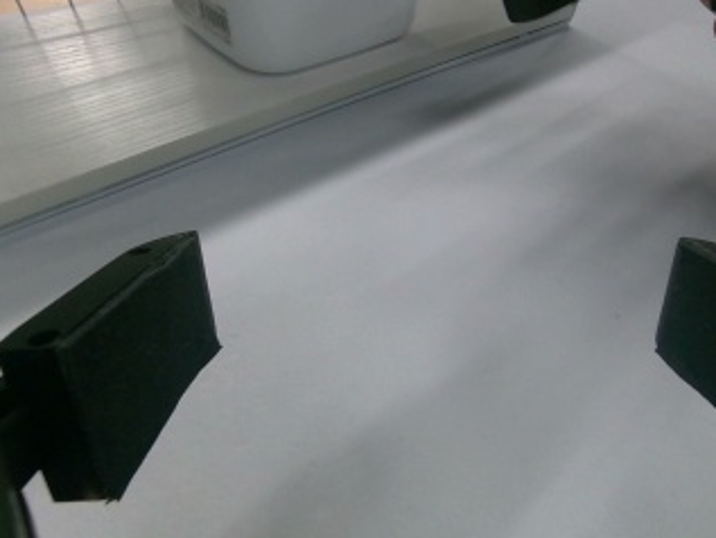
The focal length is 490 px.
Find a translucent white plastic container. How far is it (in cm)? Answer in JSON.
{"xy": [281, 35], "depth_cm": 22.9}
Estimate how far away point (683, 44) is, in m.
0.364
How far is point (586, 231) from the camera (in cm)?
21.8
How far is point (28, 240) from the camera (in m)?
0.185
